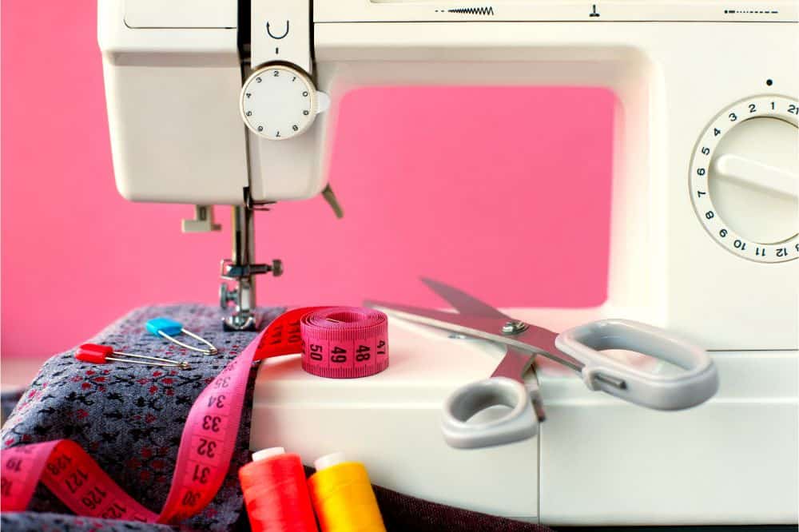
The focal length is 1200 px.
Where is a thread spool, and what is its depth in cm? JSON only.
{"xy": [276, 493], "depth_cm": 52.3}
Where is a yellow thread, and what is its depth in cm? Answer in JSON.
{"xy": [345, 499], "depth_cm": 52.7}
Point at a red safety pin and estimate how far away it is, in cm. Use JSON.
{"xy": [107, 350], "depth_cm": 58.6}
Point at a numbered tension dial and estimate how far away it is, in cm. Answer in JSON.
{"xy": [280, 102], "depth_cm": 57.7}
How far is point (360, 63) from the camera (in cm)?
58.8
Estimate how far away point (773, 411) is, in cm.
56.8
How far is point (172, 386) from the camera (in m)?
0.558
